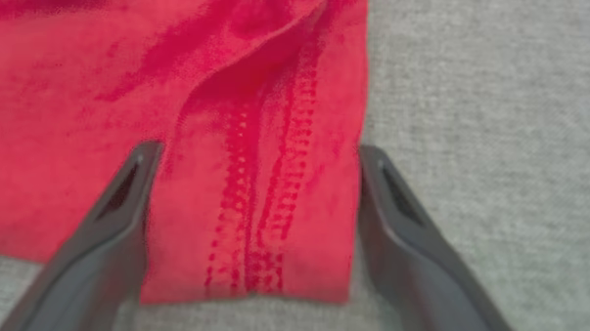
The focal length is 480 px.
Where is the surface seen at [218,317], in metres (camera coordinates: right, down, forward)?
(-0.014, 0.029, 0.089)

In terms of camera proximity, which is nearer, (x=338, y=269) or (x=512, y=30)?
(x=338, y=269)

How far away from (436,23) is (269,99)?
0.048m

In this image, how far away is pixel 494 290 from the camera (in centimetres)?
8.9

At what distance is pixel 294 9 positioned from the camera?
0.119 m

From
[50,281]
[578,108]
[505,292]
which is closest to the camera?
[50,281]

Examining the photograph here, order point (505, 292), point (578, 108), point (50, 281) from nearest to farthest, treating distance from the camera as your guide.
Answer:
point (50, 281)
point (505, 292)
point (578, 108)

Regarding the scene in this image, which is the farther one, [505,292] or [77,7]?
[77,7]

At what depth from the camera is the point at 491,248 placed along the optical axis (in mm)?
93

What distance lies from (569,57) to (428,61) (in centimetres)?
3.4

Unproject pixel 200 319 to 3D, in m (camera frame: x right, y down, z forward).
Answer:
(-0.018, 0.029, 0.088)

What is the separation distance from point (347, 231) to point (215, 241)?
26mm

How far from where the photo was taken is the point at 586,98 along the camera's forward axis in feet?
0.365

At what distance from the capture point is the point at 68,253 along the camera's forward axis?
7.4cm

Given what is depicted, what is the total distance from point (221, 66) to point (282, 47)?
1.6 centimetres

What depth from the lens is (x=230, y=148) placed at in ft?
0.343

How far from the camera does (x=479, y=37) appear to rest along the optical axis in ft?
0.395

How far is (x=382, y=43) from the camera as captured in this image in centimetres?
11.9

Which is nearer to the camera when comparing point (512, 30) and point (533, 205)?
point (533, 205)

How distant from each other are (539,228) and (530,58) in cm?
4.5

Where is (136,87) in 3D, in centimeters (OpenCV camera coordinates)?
(-3.8, -1.9, 11.2)

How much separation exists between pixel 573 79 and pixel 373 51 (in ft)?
0.154

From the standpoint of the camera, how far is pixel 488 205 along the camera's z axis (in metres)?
0.098
